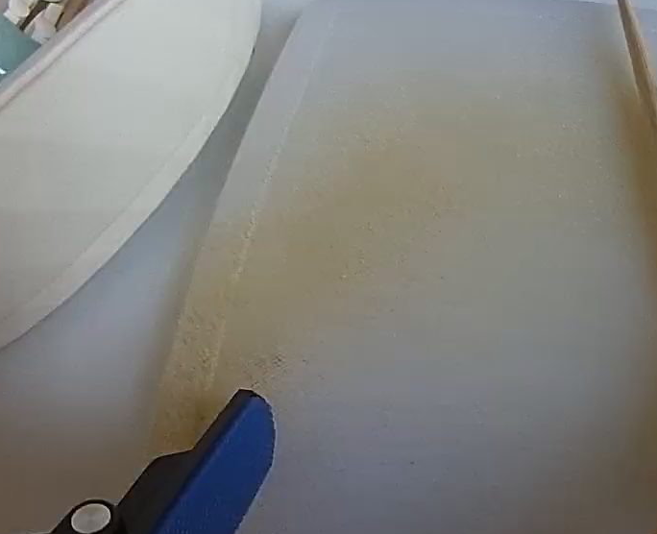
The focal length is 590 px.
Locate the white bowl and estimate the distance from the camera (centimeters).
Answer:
(120, 130), 13.3 centimeters

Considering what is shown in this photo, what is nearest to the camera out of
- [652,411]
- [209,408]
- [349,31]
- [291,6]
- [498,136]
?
[652,411]

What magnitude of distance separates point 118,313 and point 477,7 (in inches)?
6.04

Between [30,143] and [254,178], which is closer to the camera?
[30,143]

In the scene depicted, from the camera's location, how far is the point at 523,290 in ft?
0.429

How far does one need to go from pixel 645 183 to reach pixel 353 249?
0.079 metres

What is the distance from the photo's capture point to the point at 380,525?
11.2 centimetres

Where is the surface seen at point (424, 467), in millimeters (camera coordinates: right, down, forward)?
(18, 41, 116)

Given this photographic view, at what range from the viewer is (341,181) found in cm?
15.7

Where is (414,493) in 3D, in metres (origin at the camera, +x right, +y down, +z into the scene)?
(0.016, 0.046, 0.114)

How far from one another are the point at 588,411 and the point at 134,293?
121mm

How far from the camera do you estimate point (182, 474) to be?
8.9 cm

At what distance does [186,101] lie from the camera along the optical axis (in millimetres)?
154

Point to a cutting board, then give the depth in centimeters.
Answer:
[464, 266], 13.7 centimeters

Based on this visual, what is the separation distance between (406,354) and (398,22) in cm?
11.9

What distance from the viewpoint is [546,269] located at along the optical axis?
0.132 m

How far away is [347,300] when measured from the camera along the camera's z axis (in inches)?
5.48

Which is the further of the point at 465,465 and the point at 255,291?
the point at 255,291

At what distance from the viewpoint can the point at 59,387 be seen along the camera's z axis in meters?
0.151
